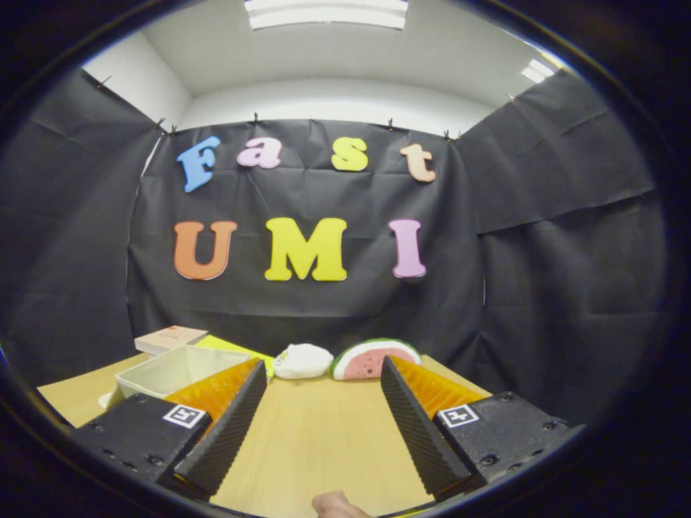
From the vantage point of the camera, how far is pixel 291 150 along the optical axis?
3.262 ft

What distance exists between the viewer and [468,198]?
1.069 meters

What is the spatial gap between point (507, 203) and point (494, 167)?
23.4 centimetres

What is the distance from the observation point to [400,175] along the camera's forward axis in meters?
1.049

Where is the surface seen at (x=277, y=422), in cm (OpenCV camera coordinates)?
(-13.4, 39.7, 35.3)

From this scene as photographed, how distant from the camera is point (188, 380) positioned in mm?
398

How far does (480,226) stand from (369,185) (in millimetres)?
611

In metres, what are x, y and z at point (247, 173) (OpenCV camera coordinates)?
(-0.448, -0.469, 0.949)

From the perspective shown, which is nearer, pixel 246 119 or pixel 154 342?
pixel 154 342

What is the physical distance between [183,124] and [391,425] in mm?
1917

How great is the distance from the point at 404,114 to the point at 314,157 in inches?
28.98

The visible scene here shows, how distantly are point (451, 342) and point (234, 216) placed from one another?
1.227 meters

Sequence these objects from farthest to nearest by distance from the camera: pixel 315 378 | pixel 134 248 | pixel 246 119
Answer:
pixel 246 119, pixel 134 248, pixel 315 378

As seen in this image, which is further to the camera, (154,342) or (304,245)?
(304,245)

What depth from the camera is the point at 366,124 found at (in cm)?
106.7

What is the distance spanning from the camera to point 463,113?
123.9 centimetres

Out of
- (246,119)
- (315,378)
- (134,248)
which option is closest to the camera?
(315,378)

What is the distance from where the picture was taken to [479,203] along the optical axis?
102.6 centimetres

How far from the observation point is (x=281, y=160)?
0.978 meters

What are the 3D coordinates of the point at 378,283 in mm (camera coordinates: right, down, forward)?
(144, 117, 981)

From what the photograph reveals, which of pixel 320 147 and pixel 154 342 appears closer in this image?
pixel 154 342

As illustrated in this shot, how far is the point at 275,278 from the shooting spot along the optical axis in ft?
3.044

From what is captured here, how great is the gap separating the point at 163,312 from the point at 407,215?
1.245m
